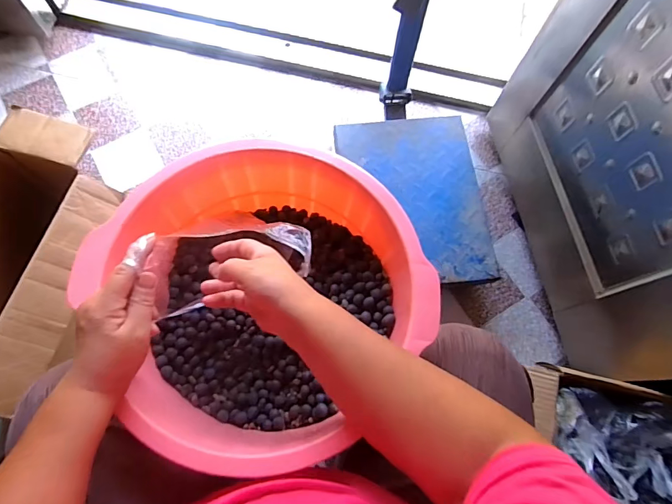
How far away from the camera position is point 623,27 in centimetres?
62.2

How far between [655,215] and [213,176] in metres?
0.631

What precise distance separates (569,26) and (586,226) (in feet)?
1.129

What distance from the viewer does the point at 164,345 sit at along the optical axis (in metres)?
0.525

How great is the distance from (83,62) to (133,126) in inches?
10.43

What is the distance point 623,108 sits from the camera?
64.7 centimetres

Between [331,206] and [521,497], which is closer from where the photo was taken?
[521,497]

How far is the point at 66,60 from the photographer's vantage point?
1.103 metres

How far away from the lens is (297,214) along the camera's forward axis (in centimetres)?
60.9

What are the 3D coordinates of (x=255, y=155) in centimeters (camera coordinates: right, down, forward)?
(-9.8, -11.7, 50.2)

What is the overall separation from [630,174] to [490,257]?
0.928 ft

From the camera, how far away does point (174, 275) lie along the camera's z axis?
54.1 cm

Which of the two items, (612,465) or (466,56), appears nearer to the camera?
(612,465)

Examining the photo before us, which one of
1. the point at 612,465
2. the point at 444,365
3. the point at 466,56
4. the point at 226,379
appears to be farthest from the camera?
the point at 466,56

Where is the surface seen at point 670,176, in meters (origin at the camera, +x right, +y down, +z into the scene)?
(0.459, -0.104, 0.589)

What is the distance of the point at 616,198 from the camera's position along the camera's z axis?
68.9 centimetres

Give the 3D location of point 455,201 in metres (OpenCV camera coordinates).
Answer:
(0.257, -0.108, 0.909)

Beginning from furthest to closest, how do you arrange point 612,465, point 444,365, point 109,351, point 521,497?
point 612,465 > point 444,365 > point 109,351 > point 521,497

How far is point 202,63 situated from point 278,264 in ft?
2.996

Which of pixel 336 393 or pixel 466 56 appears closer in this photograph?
pixel 336 393

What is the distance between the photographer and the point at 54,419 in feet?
1.094

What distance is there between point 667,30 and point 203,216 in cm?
66.0

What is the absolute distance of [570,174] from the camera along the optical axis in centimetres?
78.5
